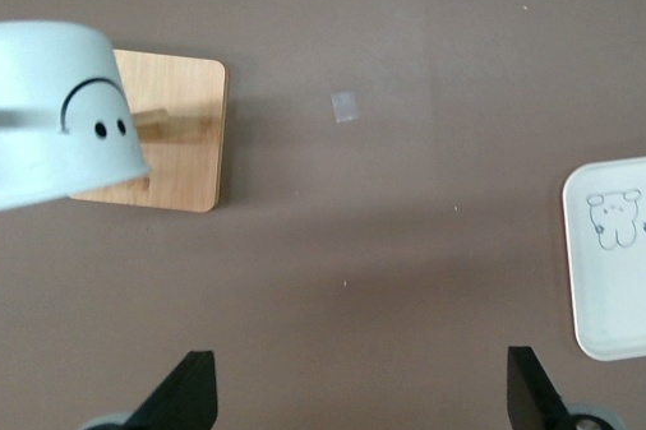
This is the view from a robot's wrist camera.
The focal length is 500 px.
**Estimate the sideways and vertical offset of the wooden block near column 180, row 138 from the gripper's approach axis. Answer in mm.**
Left by 217 mm / up by 67 mm.

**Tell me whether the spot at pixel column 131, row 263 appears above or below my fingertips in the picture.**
Above.

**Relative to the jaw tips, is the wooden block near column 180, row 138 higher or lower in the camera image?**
Higher.

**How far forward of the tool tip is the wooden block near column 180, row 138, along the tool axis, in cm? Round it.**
Approx. 36 cm.

